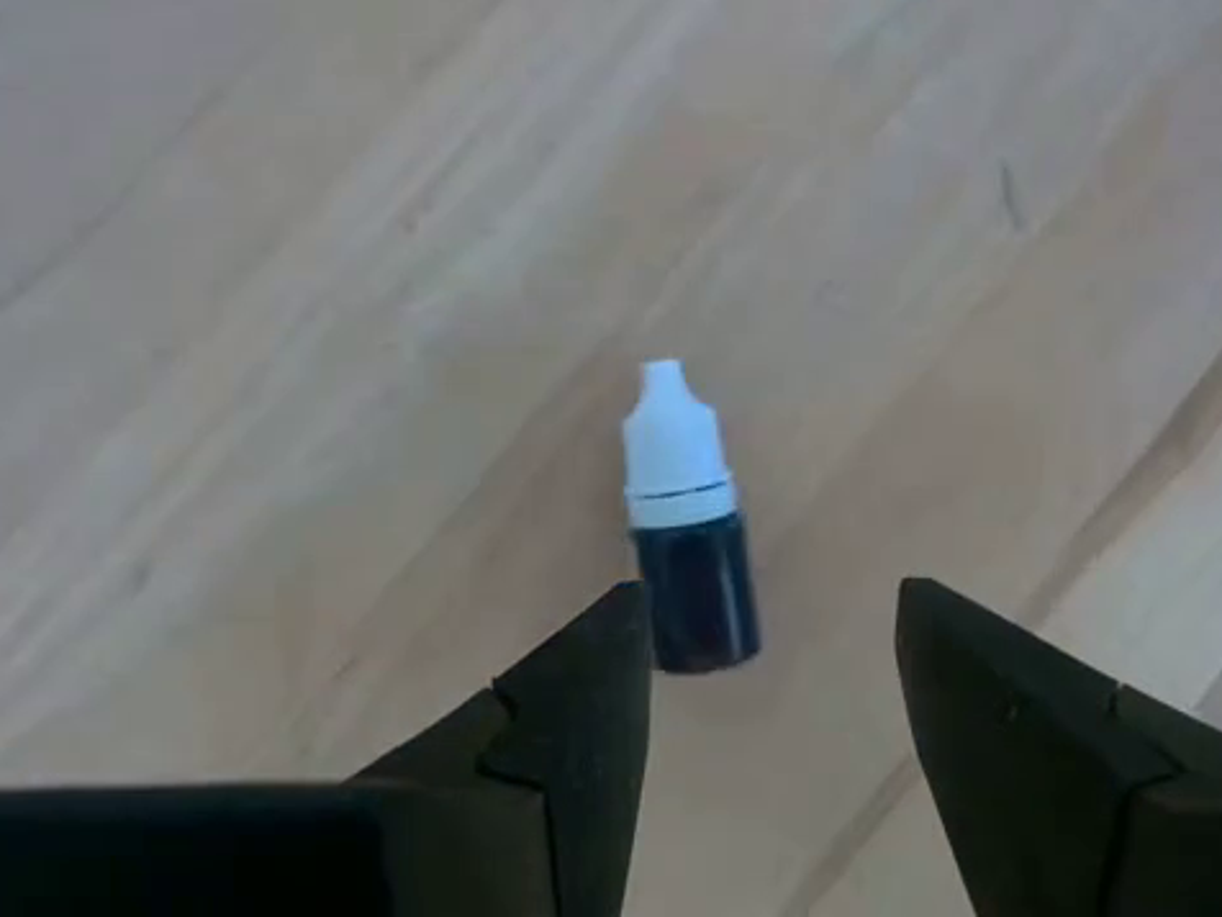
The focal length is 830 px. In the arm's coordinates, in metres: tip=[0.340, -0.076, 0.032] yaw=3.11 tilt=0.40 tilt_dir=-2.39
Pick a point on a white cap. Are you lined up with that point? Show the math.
White cap: pixel (676, 448)
Where the gripper would land: (721, 577)
Gap right in the image ≈ -0.007 m
Gap up in the image ≈ 0.020 m
Image right, in the arm's axes = (cos(yaw), sin(yaw)) = (cos(3.11), sin(3.11)) = (-1.000, 0.032)
Image up, in the arm's axes = (-sin(yaw), cos(yaw)) = (-0.032, -1.000)
Move = gap right * image right + gap up * image up = -0.007 * (-1.000, 0.032) + 0.020 * (-0.032, -1.000) = (0.006, -0.020) m
Goal = tip + move = (0.340, -0.076) + (0.006, -0.020) = (0.346, -0.096) m
Length of the move = sqrt(0.006^2 + (-0.020)^2) = 0.021 m
Lined up (within 0.02 m)? 0.021 >= 0.02, so no
